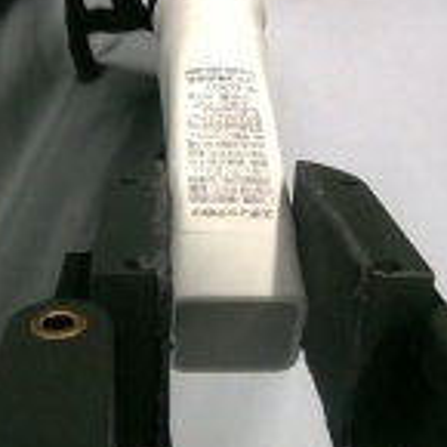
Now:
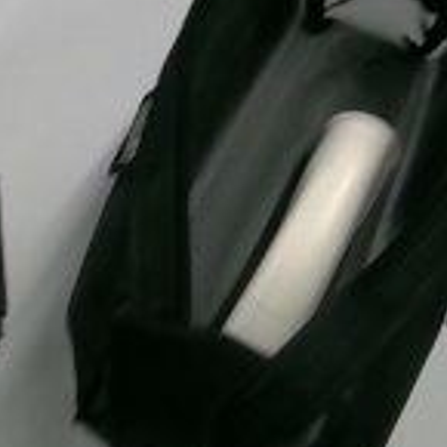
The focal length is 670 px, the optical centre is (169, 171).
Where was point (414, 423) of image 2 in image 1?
[188, 438]
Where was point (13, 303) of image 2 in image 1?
out of view
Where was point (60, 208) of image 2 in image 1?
out of view
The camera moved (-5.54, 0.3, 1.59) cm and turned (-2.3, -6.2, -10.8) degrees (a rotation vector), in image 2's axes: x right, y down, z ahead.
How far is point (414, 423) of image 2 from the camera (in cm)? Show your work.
Match in image 1: (188, 438)
Lens distortion: small
Without the rotation = (188, 438) rotated by (2.3, 6.2, 10.8) degrees = (212, 414)
Parallax in x = 212 - 414 = -202 px
Pixels from centre = 212 - 169 = 43 px
Depth = (focal length × move right - pixels from centre × move ahead) / parallax = (670 × (-5.54) - 43 × 1.59) / (-202) = (-3711.8 - 68.37) / (-202) = -3780.17 / (-202) = 18.7 cm
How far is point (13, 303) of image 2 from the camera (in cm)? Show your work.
Match in image 1: out of view, so can't triangulate
Depth by eye ≈ 19.9 cm
